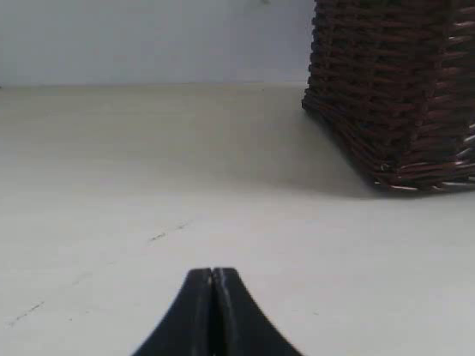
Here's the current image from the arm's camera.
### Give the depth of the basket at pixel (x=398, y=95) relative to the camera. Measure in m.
0.396 m

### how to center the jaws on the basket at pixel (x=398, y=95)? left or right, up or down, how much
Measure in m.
Right 0.175 m, up 0.012 m

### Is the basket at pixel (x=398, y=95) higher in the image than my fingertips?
Yes

